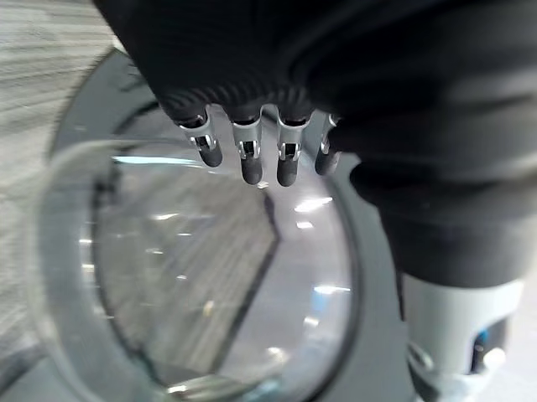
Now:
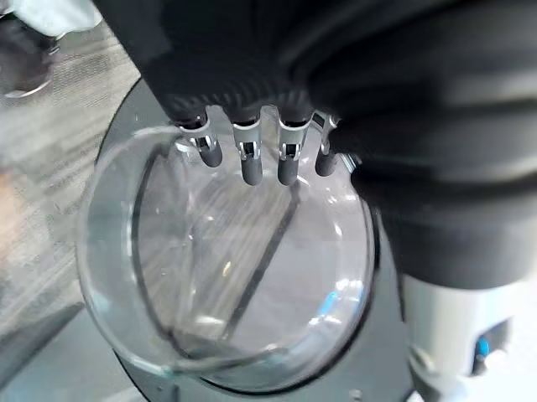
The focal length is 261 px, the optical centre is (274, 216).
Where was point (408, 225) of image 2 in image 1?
on the gripper
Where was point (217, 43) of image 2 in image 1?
on the gripper
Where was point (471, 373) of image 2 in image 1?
on the gripper
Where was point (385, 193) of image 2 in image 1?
on the gripper
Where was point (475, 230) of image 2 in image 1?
on the gripper
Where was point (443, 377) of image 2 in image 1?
on the gripper
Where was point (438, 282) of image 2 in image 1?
on the gripper
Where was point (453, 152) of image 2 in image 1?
on the gripper
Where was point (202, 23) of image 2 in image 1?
on the gripper
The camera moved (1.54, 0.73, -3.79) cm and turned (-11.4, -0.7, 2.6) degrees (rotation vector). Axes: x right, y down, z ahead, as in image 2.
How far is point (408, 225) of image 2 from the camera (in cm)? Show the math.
Same point in image 1: it moves with the camera, so can't triangulate
Estimated depth ≈ 6.1 cm
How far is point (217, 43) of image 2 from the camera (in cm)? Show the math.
Same point in image 1: it moves with the camera, so can't triangulate
Estimated depth ≈ 6.6 cm
